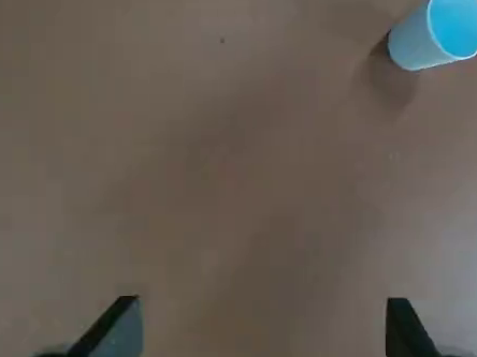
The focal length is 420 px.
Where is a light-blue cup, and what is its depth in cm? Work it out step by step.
Location: (445, 31)
Endpoints: (418, 9), (463, 59)
Size in the image = sqrt((463 - 418)^2 + (59 - 9)^2) = 67 px
True size ≈ 6.8 cm
Distance from the camera = focal length * true size / size in the image = 420 * 6.8 / 67 = 42.6 cm
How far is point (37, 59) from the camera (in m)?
0.35
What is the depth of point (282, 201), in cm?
42.8
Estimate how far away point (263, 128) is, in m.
0.42
